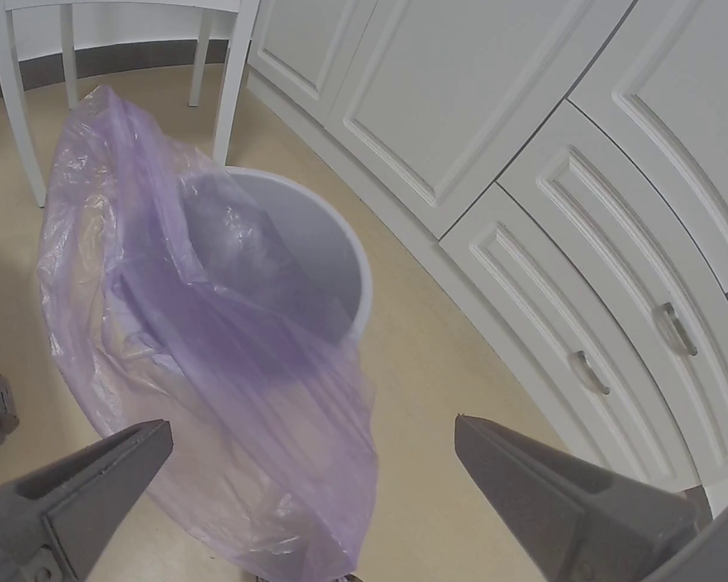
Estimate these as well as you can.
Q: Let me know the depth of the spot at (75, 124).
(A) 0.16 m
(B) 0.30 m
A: A
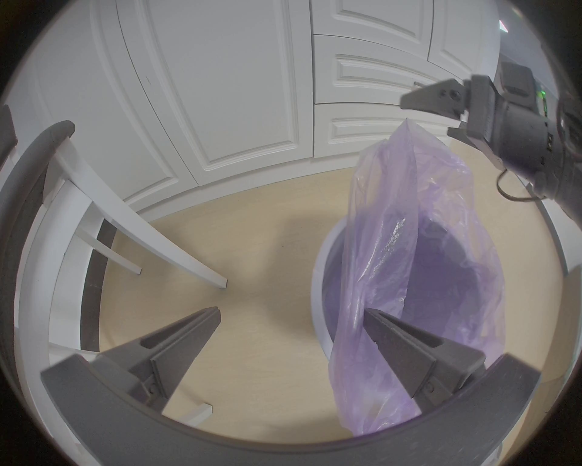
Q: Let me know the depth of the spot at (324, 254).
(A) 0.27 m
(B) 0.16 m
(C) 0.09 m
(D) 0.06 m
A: B
